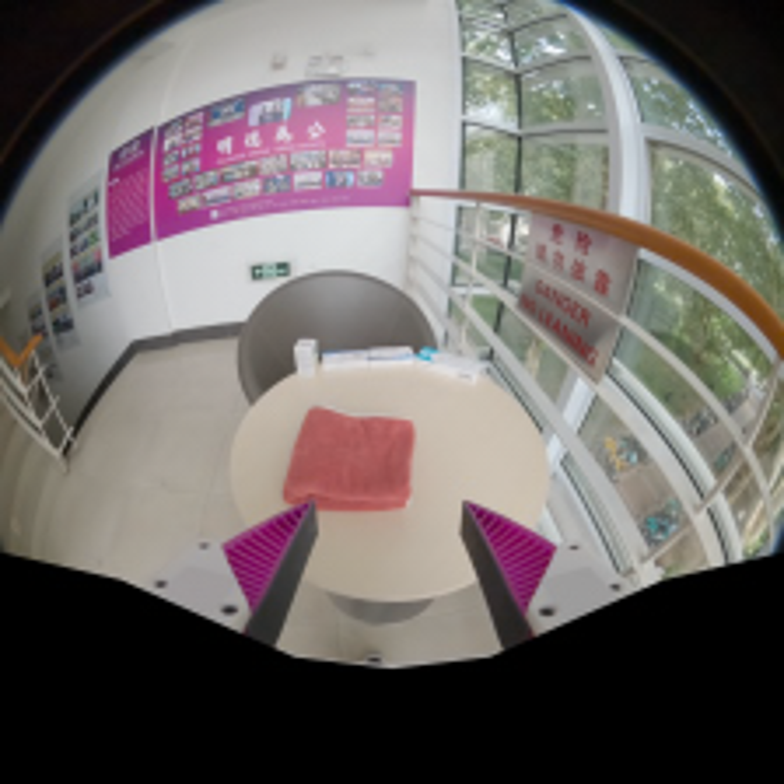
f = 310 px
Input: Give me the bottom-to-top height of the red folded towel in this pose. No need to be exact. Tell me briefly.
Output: It stands 48 millimeters high.
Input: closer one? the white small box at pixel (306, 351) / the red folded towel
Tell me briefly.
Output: The red folded towel is nearer.
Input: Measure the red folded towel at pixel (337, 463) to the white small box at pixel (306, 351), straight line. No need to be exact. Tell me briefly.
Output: They're about 320 millimeters apart.
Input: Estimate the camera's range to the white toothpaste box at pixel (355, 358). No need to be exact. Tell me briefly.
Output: Around 729 millimeters.
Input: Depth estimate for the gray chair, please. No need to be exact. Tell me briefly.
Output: 1295 millimeters.
